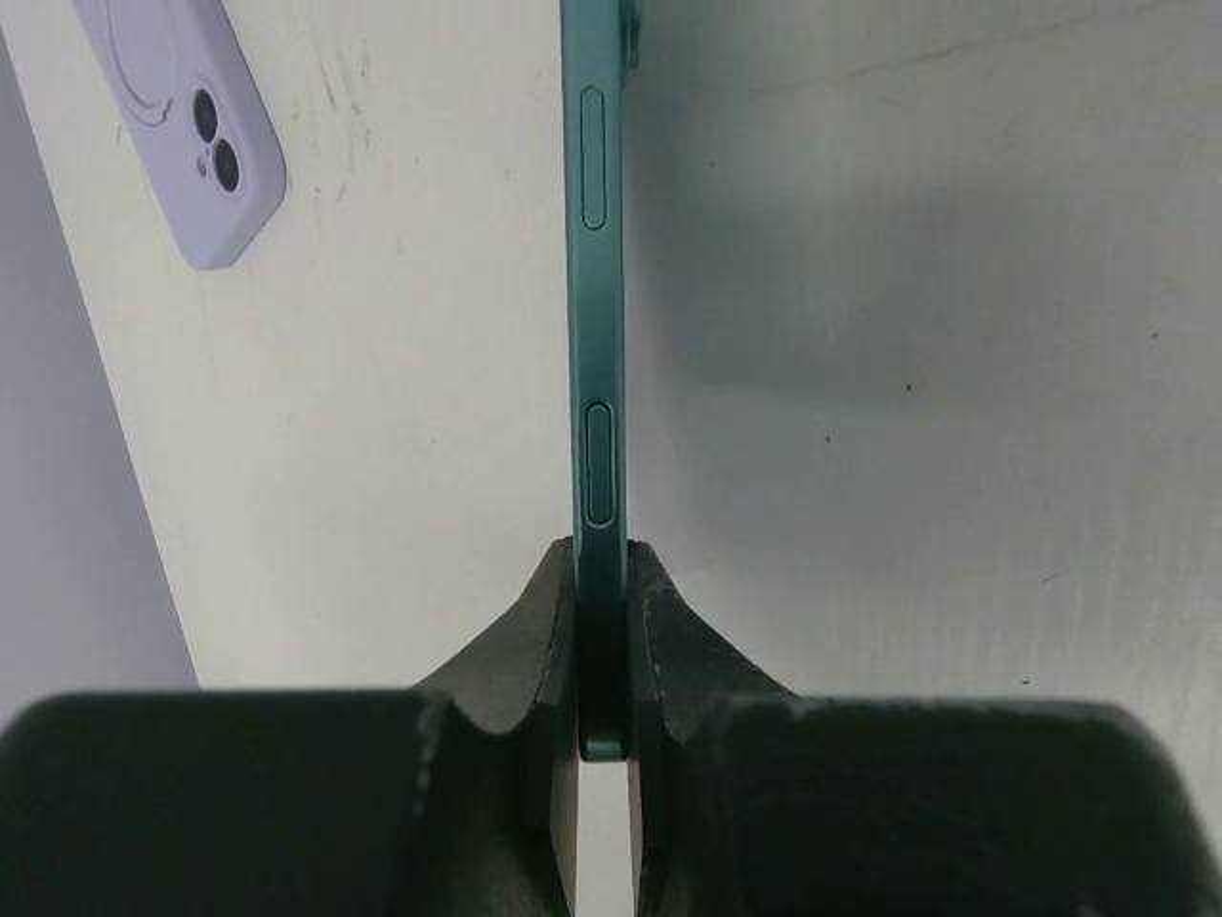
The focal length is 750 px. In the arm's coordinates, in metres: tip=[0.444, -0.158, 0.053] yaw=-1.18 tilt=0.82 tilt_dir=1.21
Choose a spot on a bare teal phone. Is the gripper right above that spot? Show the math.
Bare teal phone: pixel (596, 287)
Going straight down, the gripper lands at: (704, 500)
Gap right in the image ~ 0.016 m (as if seen from straight overhead; perspective puts the point's pixel left of the landing spot)
Gap up in the image ~ 0.056 m
Image right, in the arm's axes = (cos(yaw), sin(yaw)) = (cos(-1.18), sin(-1.18)) = (0.381, -0.925)
Image up, in the arm's axes = (-sin(yaw), cos(yaw)) = (0.925, 0.381)
Move = gap right * image right + gap up * image up = 0.016 * (0.381, -0.925) + 0.056 * (0.925, 0.381) = (0.058, 0.007) m
Target = tip + move = (0.444, -0.158) + (0.058, 0.007) = (0.502, -0.151) m
Length of the move = sqrt(0.058**2 + 0.007**2) = 0.058 m
Lined up (within 0.02 m)? 0.058 >= 0.02, so no
